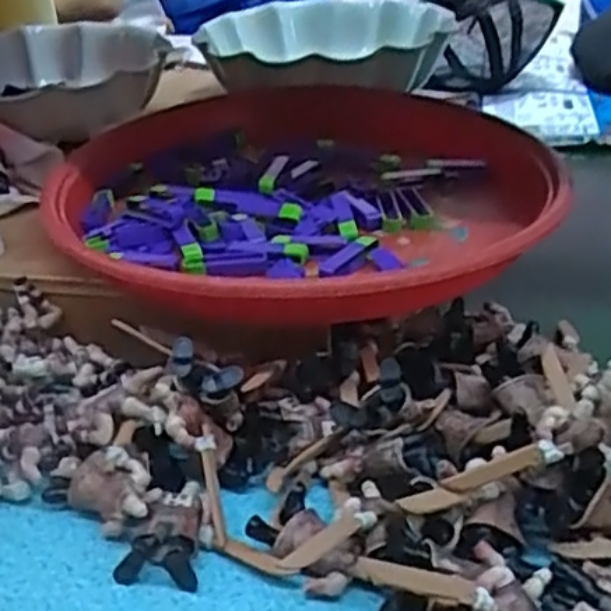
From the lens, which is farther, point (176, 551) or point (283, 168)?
point (283, 168)

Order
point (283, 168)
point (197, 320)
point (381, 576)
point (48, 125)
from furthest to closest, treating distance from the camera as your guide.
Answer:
point (48, 125)
point (283, 168)
point (197, 320)
point (381, 576)

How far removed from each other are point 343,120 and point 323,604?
38.0 centimetres

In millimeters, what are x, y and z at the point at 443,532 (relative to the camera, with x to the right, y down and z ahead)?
(59, 97, 360)

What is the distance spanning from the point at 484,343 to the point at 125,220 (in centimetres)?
23.6

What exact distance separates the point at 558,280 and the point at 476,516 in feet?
2.005

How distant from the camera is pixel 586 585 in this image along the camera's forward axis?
0.322 m

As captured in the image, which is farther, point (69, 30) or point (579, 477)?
point (69, 30)

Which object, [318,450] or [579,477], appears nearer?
[579,477]

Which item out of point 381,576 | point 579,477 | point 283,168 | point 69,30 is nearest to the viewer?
point 381,576

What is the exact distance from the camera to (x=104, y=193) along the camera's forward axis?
583 mm

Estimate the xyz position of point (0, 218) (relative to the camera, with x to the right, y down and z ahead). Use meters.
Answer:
(-0.210, -0.060, 0.577)

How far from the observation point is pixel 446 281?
0.423m

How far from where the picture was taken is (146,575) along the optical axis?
1.232 feet

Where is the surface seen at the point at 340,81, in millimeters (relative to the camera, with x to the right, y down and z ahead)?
(27, -175, 675)

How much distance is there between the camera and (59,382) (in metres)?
0.479

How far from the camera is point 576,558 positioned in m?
0.354

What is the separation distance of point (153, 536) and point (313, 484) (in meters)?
0.088

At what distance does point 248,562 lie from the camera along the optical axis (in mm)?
378

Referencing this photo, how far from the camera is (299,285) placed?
1.338 feet

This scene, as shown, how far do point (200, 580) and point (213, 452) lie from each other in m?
0.064

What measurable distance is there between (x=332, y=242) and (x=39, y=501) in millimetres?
216

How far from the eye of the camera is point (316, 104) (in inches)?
25.35
